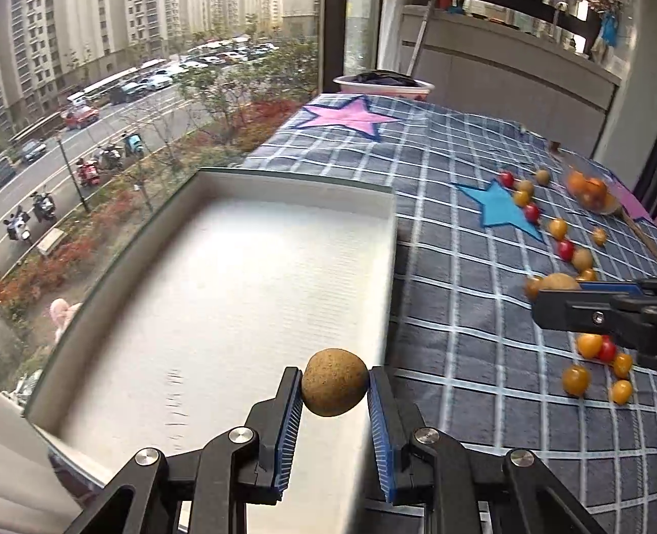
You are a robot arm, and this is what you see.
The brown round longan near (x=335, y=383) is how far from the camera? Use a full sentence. From the lens, the brown round longan near (x=335, y=383) is about 10.4 centimetres away.
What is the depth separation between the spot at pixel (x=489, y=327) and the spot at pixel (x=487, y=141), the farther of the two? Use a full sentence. Relative to the camera, the spot at pixel (x=487, y=141) is deeper than the spot at pixel (x=489, y=327) by 29.0 centimetres.
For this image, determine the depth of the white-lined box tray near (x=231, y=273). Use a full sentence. The depth of the white-lined box tray near (x=231, y=273) is 24.2 centimetres.
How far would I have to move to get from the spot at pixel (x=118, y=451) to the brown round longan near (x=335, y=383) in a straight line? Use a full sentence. A string stretched from the spot at pixel (x=118, y=451) to the brown round longan near (x=335, y=383) would measure 15.3 centimetres.
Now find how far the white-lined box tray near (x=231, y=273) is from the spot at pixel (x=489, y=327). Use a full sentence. The 3D distance between the spot at pixel (x=489, y=327) and the white-lined box tray near (x=231, y=273) comes to 20.6 centimetres.
